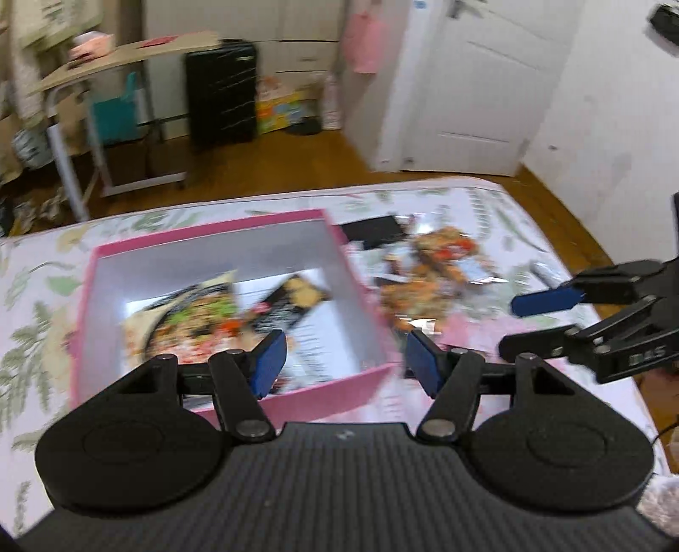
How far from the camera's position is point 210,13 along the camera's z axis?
1.075 metres

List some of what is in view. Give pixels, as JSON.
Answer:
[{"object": "floral bedspread", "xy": [38, 305]}]

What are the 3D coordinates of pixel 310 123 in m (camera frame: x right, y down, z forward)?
(-0.191, -0.810, 1.720)

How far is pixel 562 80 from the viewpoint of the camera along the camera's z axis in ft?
4.038

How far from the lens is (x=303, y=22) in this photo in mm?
1322

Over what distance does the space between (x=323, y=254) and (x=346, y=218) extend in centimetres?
13.8

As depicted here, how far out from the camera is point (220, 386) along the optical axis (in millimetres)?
79

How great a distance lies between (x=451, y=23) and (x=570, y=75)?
824 millimetres

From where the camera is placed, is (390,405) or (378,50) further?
(378,50)

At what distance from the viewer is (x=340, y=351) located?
1.205ft

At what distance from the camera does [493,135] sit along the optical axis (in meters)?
1.489

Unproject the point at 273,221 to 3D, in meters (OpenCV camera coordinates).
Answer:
(-0.081, -0.048, 0.357)

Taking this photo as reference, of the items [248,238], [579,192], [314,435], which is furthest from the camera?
[579,192]

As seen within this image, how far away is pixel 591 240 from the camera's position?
4.335ft

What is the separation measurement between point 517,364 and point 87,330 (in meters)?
0.343

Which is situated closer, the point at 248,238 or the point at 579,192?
the point at 248,238

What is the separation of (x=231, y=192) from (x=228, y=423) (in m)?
1.303

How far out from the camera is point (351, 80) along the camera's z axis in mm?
1490
